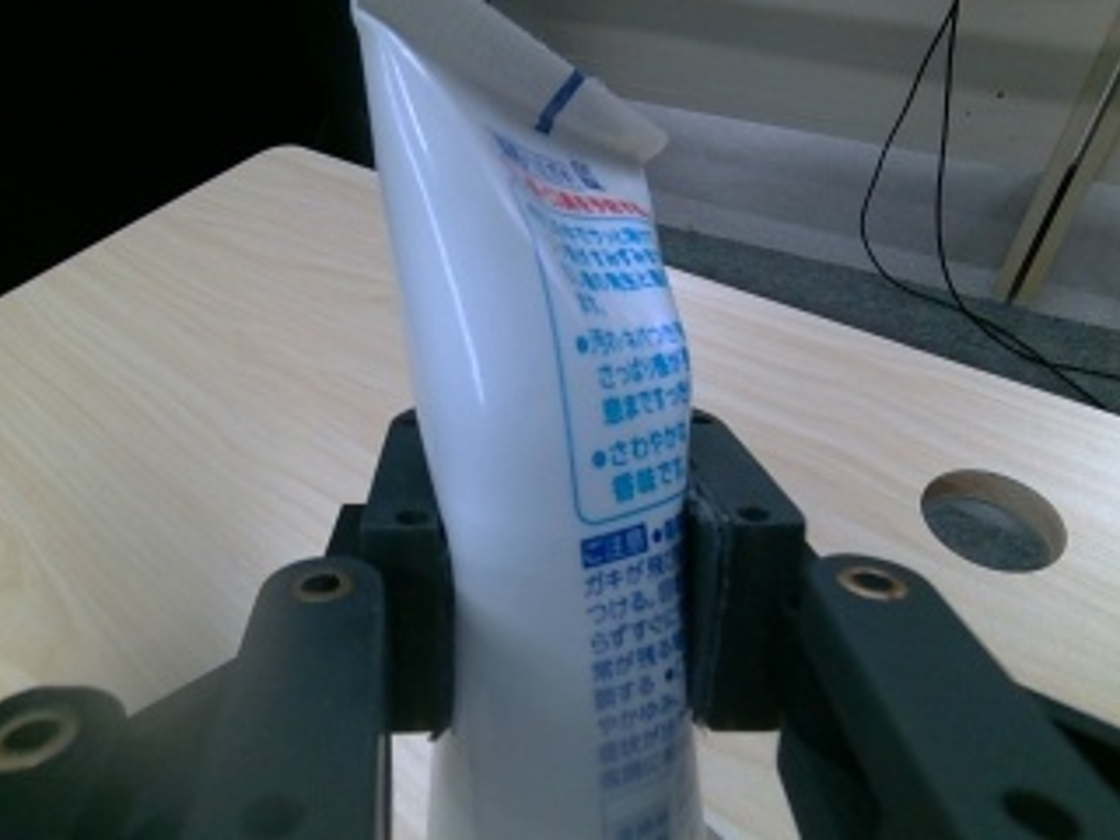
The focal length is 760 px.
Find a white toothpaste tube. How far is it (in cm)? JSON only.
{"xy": [547, 344], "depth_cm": 7.8}
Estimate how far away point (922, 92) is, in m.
1.183
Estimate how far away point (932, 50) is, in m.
1.097
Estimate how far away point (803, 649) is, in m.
0.074
